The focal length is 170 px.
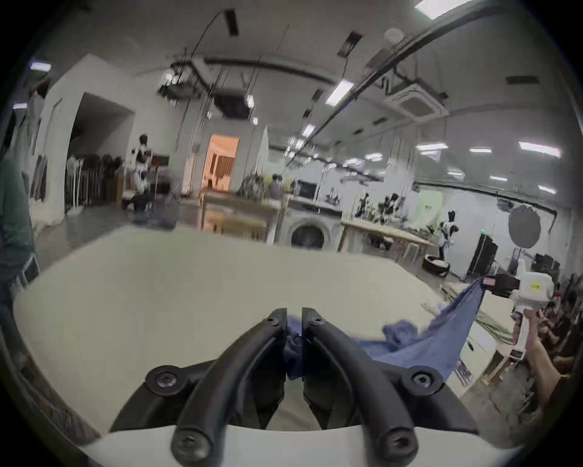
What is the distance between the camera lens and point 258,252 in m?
0.969

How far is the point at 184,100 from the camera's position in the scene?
13.186 feet

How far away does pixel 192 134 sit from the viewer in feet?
15.294

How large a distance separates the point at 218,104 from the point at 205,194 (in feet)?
15.572

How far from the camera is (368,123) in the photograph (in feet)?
23.123

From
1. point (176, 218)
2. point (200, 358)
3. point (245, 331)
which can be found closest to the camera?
point (200, 358)

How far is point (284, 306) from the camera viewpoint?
1.878 ft

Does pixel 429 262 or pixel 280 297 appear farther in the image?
pixel 429 262

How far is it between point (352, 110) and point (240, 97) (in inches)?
204.71

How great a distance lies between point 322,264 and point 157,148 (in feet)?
19.777

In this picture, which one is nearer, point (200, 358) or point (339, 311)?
point (200, 358)

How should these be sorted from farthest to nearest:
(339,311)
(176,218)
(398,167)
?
(398,167) → (176,218) → (339,311)

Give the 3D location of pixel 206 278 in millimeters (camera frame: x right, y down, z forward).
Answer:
(-323, 170, 592)

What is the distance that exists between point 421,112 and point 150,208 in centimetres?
601.9

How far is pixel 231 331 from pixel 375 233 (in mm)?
1844

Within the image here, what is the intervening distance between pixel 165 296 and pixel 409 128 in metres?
8.569

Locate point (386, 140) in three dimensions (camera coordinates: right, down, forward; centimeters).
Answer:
(425.8, -417.9, 629.4)

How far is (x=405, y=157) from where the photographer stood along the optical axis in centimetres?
566.0

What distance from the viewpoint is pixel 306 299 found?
641 millimetres

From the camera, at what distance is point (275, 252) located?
40.49 inches

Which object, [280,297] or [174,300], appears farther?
[280,297]

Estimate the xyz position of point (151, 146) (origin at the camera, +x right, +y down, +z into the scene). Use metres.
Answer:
(-4.226, -2.638, 3.628)

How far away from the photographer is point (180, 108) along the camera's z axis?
421.3 cm
